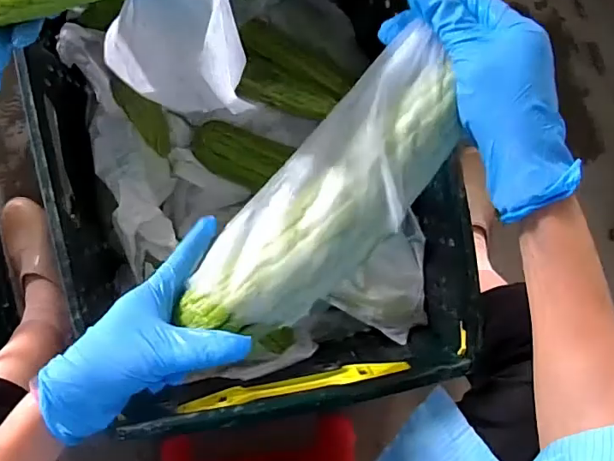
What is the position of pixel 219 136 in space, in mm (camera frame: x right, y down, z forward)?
(-102, -112, 621)

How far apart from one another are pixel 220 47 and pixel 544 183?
191 mm

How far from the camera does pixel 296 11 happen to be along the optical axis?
669 millimetres

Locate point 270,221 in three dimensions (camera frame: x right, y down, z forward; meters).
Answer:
(-0.023, -0.005, 0.334)

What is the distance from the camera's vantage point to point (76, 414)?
30.7 centimetres

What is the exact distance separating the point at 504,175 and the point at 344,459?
54.6 cm

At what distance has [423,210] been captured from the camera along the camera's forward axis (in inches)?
25.27

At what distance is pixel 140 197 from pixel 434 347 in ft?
1.216

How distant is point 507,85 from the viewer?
0.263 metres

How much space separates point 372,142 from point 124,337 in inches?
7.89

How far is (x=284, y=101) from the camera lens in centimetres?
65.0

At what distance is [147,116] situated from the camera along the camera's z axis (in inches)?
23.76

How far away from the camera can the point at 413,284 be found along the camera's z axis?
0.634 meters

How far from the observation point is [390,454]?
0.441 meters

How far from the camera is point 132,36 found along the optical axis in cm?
35.1

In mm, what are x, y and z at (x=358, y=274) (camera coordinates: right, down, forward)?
(63, 52, 637)
